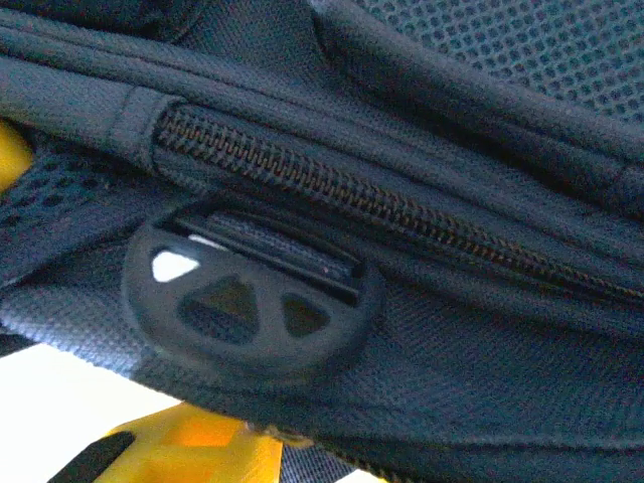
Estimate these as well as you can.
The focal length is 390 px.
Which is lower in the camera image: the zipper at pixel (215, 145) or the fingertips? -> The fingertips.
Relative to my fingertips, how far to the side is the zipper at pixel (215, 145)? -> Left 0.020 metres.
